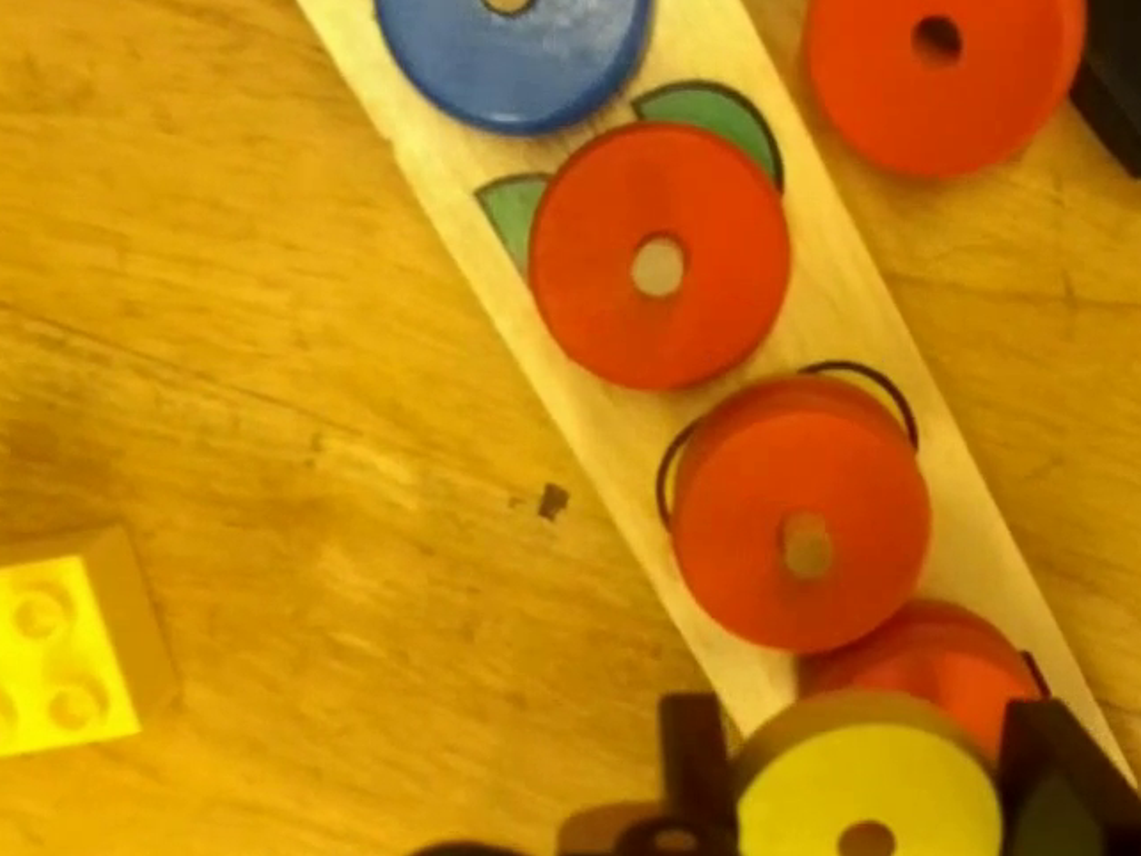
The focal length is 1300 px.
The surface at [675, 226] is 2 cm above the table.
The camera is 21 cm above the table.
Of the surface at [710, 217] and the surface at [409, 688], the surface at [710, 217] is higher.
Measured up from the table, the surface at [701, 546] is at 3 cm.
